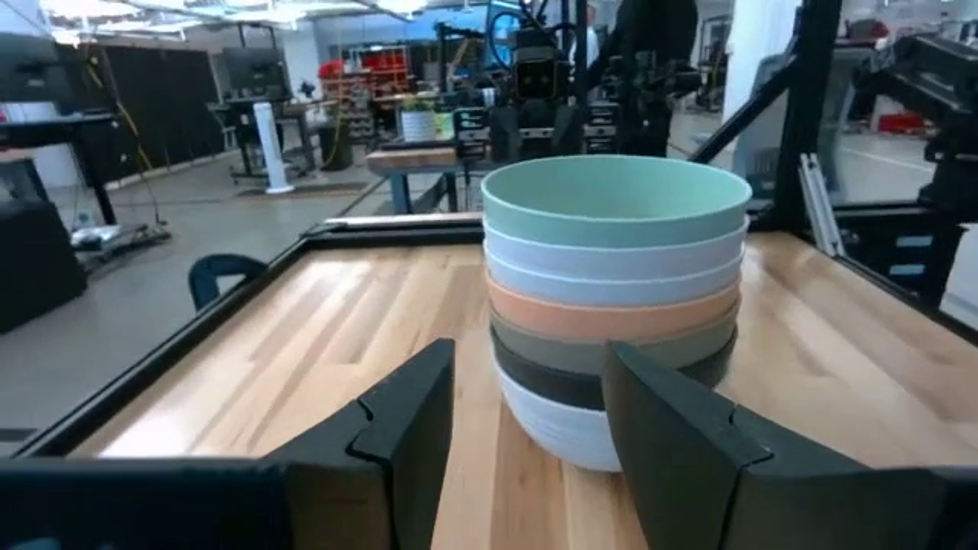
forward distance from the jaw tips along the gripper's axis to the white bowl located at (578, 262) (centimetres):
12.6
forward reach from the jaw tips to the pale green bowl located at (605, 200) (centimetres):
25.6
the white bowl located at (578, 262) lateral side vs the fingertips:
right
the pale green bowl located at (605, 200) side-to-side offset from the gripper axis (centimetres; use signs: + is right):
+7.0
